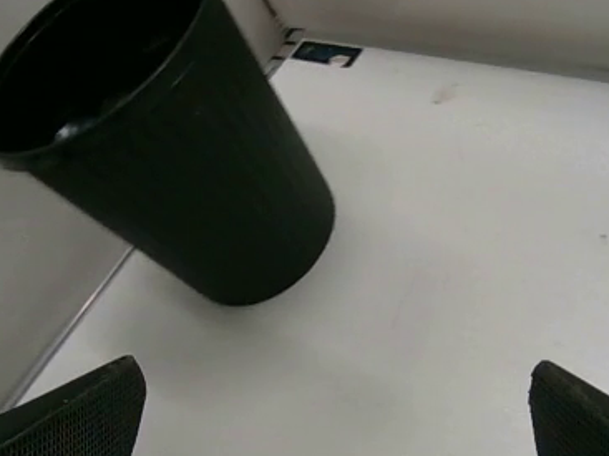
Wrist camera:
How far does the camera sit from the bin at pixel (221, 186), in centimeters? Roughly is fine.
54
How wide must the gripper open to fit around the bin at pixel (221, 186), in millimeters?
194
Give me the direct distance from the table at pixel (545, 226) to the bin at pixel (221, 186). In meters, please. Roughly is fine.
0.28
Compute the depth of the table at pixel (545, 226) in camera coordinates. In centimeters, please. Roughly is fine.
58
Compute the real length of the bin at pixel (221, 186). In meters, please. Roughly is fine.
0.33
